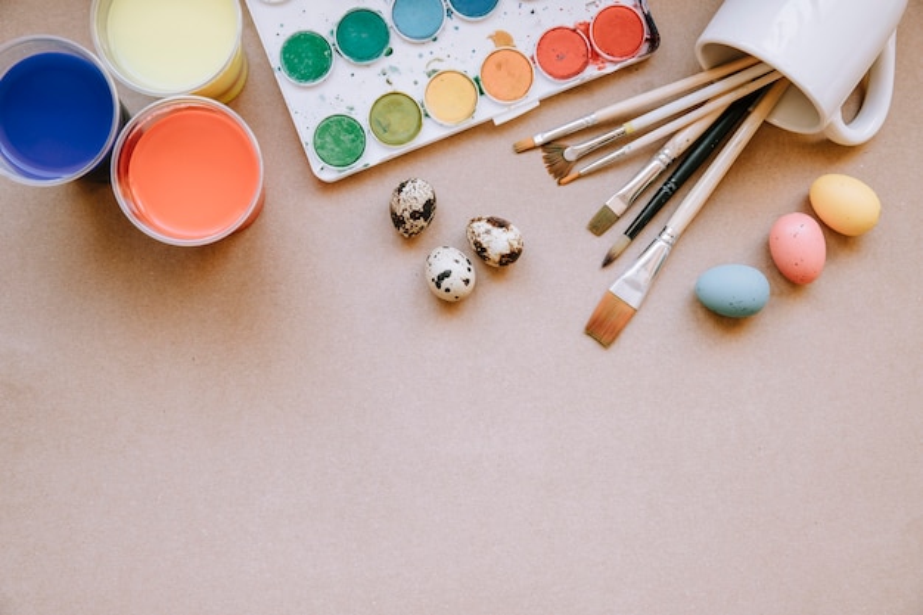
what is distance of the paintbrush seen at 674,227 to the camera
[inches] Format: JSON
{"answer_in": 25}
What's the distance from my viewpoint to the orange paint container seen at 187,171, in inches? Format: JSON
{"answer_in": 25}
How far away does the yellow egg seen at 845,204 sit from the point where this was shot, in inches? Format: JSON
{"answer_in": 25}
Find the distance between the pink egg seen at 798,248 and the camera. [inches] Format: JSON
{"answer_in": 25}
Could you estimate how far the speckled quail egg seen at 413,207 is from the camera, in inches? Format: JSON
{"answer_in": 25}
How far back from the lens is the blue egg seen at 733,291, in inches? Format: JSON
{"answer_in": 25}
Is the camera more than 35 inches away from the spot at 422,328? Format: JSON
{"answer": false}
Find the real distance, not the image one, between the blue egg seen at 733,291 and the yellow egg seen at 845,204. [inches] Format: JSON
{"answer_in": 3}
